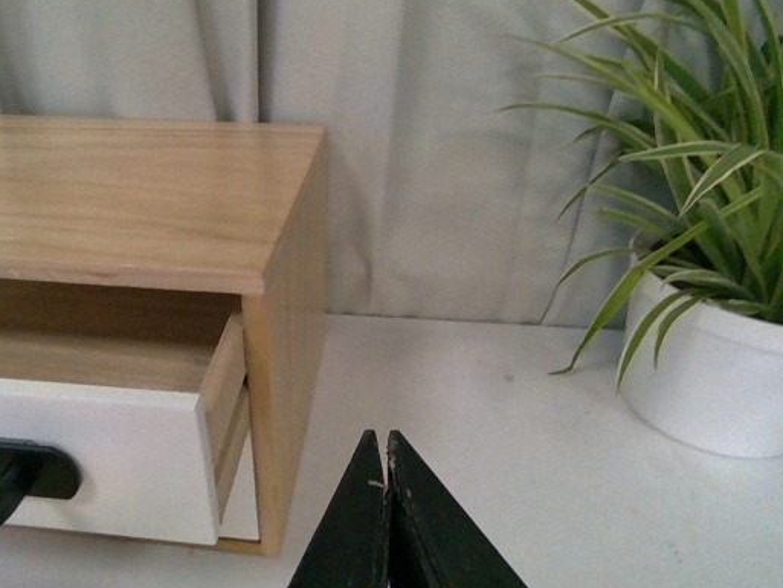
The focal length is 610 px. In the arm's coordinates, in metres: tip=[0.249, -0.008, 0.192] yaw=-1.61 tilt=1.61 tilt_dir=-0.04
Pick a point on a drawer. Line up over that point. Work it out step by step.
Drawer: at (141, 451)
Going straight down, the gripper lands: below the picture
Gap right in the picture ≈ -0.076 m
Gap up in the picture ≈ 0.101 m
Picture right, in the arm's axes = (cos(yaw), sin(yaw)) = (cos(-1.61), sin(-1.61)) = (-0.039, -0.999)
Picture up, in the arm's axes = (-sin(yaw), cos(yaw)) = (0.999, -0.039)
Move = gap right · picture right + gap up · picture up = -0.076 · (-0.039, -0.999) + 0.101 · (0.999, -0.039) = (0.104, 0.072) m
New position = tip + move = (0.249, -0.008) + (0.104, 0.072) = (0.353, 0.064) m
Distance to move = √(0.104² + 0.072²) = 0.126 m
Already lined up (within 0.02 m)? 0.126 ≥ 0.02, so no
